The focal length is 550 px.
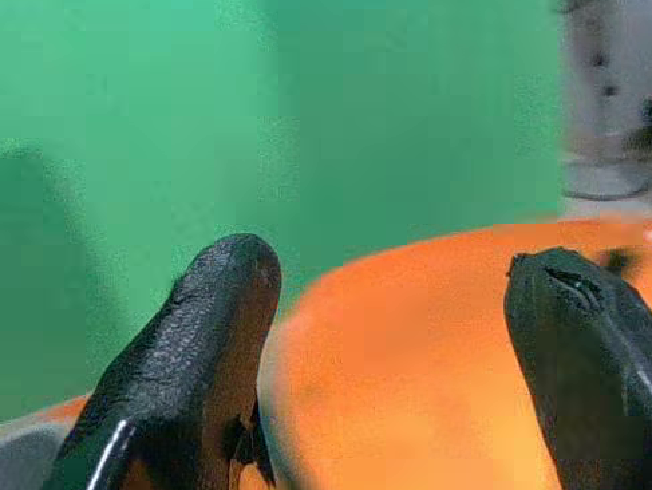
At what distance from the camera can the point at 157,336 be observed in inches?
2.75

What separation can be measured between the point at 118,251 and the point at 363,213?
178mm

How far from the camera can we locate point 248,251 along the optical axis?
0.294ft

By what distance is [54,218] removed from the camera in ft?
1.171

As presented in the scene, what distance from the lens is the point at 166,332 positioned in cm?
7.0

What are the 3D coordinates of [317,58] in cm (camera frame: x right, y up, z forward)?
(-0.5, 12.6, 36.7)

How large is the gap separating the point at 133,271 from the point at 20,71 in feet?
0.467

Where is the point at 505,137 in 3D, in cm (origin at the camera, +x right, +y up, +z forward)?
(14.5, 8.7, 43.4)

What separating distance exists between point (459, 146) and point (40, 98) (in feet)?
0.957

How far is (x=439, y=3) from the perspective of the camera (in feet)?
1.237

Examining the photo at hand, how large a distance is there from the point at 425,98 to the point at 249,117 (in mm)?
131

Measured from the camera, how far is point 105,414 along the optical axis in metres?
0.063

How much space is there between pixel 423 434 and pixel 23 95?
293mm

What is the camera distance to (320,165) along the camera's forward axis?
1.300ft

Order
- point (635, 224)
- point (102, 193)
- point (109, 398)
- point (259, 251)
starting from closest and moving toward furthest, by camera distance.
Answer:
point (109, 398) < point (259, 251) < point (635, 224) < point (102, 193)

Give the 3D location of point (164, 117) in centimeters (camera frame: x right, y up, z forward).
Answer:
(-10.3, 8.2, 35.3)

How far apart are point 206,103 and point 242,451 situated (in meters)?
0.310

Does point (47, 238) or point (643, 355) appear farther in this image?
point (47, 238)

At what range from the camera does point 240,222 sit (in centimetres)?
39.5

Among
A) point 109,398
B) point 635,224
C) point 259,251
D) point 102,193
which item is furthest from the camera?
point 102,193

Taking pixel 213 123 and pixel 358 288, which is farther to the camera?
pixel 213 123

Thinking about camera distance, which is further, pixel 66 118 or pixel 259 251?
pixel 66 118

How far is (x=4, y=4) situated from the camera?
1.007 ft
